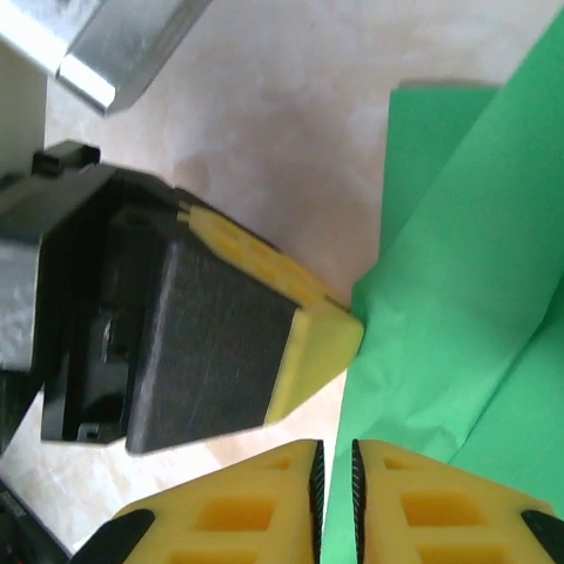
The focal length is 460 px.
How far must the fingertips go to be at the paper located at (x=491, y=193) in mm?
about 75 mm
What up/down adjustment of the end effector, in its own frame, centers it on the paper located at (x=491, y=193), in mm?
up by 43 mm
